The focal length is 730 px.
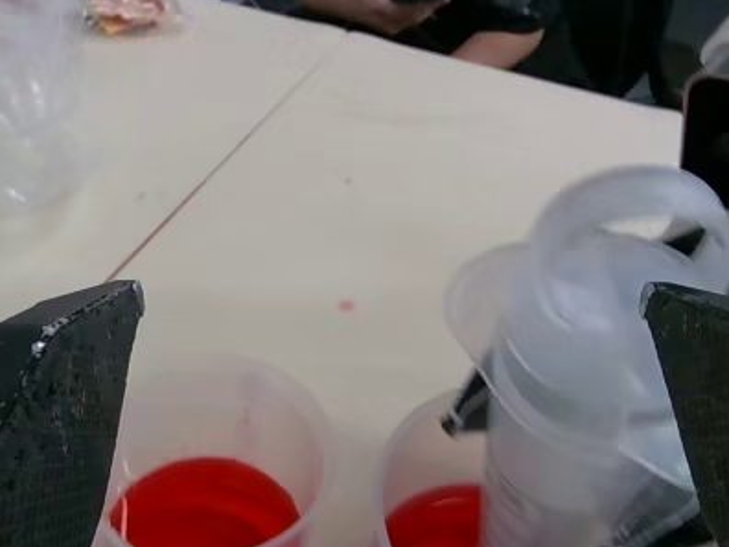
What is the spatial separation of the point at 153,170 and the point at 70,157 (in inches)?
2.06

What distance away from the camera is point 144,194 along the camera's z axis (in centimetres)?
44.3

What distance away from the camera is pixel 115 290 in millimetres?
91

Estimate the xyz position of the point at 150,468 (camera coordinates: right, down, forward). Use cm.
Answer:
(-7.3, 6.6, 24.5)

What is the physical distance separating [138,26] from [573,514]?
0.615 m

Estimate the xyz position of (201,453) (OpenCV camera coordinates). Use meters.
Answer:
(-0.056, 0.062, 0.250)

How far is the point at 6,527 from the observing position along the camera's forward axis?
62mm

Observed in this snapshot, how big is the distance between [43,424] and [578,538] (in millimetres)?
130

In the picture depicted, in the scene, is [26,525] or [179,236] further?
[179,236]

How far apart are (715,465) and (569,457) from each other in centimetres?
5.2

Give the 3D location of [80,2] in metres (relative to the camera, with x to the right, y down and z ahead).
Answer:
(-0.180, -0.172, 0.445)

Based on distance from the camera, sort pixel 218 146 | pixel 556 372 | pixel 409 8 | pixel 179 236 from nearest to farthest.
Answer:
1. pixel 556 372
2. pixel 179 236
3. pixel 218 146
4. pixel 409 8

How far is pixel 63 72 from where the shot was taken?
0.473 m

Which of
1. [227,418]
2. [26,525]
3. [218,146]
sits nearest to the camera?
[26,525]

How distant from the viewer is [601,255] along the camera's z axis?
0.129 meters

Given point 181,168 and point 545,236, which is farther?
point 181,168

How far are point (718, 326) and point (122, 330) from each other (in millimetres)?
73

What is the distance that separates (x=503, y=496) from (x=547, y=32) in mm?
1038

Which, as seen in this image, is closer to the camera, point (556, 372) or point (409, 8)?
point (556, 372)

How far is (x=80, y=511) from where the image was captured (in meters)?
0.078

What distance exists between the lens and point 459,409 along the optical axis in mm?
173

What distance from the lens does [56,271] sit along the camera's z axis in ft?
1.234

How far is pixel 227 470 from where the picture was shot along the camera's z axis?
25.0 centimetres
